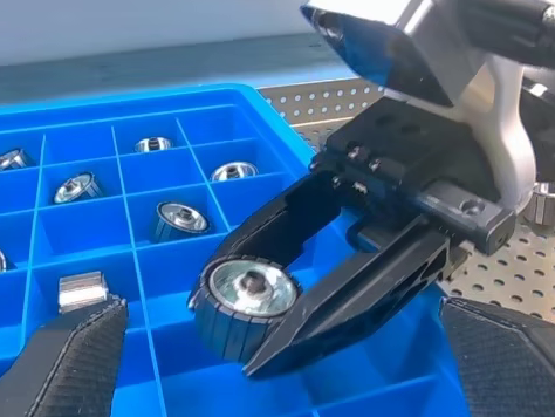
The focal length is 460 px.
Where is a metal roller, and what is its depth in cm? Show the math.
Pixel: (245, 295)
Edges: (204, 342), (270, 261)
Apparent size = sqrt((270 - 204)**2 + (342 - 261)**2) = 104 px
True size ~ 3.6 cm
Depth = focal length * true size / apparent size = 460 * 3.6 / 104 = 15.9 cm
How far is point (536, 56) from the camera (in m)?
0.106
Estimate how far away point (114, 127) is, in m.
0.356
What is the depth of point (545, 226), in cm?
31.7
